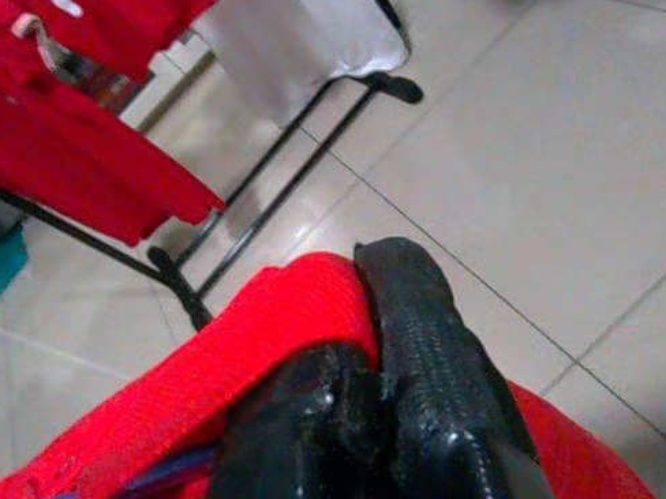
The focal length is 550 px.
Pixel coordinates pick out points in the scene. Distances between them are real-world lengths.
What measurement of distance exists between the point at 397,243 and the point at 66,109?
869 millimetres

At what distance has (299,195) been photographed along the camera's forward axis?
1124 millimetres

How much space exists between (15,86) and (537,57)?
0.835 meters

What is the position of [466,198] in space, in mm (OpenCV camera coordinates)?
(218, -85, 907)

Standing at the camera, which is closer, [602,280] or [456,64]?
[602,280]

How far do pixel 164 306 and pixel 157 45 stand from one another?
585 millimetres

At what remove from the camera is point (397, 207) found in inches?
38.40

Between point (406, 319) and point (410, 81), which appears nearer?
point (406, 319)

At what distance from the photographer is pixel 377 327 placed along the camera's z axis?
0.072m

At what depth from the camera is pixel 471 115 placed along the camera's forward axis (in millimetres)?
963

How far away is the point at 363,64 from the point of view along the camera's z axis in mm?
1105

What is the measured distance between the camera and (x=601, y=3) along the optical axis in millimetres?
906

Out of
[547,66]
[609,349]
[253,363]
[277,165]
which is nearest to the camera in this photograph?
[253,363]

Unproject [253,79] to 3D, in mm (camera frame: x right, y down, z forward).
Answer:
(-165, -351, 1110)

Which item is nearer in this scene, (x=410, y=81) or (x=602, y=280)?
(x=602, y=280)

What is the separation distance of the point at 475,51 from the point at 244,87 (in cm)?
46.4

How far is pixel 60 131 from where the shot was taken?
2.729ft

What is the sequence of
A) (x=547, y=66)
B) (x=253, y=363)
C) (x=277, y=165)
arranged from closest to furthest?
(x=253, y=363) → (x=547, y=66) → (x=277, y=165)

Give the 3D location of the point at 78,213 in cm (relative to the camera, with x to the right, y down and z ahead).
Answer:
(-49.4, -7.0, 103.9)

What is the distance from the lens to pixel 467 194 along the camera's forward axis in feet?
2.980

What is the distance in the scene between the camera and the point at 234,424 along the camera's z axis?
62 mm

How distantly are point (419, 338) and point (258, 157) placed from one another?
1.207 metres

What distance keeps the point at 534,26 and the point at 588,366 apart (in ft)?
1.956
